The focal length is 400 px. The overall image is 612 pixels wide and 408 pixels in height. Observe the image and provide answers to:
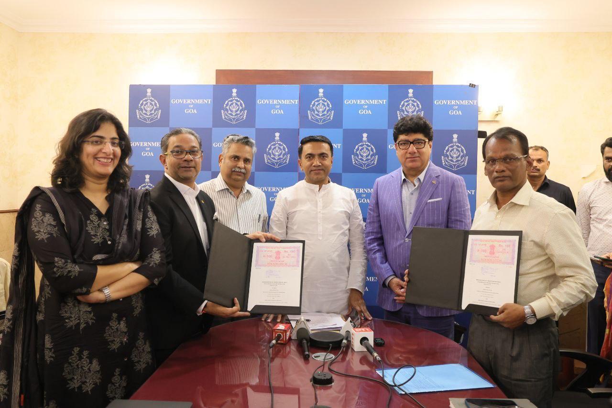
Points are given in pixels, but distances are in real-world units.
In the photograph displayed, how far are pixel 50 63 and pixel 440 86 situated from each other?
4.57m

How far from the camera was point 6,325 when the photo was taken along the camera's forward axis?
1.62 m

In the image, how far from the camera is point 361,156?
4.09m

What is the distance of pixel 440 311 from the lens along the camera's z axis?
2.35m

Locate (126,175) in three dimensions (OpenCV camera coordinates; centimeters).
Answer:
(-84, -13, 189)

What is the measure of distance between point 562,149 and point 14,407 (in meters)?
5.34

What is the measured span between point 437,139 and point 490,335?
8.78ft

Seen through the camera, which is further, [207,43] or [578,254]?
[207,43]

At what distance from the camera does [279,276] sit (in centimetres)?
185

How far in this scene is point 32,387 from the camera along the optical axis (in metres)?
1.59

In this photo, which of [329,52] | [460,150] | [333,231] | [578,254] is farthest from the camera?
[329,52]

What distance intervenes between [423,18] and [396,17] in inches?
12.1

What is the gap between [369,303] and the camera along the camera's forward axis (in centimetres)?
405

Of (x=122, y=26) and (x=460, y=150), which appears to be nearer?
(x=460, y=150)

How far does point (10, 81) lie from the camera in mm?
4809

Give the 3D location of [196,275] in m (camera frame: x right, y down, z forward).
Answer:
(-0.57, 0.37, 2.10)

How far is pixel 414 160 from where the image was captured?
248 cm

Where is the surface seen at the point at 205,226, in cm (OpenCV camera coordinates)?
(-57, 13, 228)

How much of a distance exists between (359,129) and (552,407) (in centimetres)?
287

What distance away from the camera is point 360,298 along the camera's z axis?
8.39 ft

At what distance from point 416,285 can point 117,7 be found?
14.6 feet

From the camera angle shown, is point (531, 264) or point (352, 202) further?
point (352, 202)

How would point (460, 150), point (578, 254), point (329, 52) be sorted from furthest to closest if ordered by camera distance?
point (329, 52)
point (460, 150)
point (578, 254)
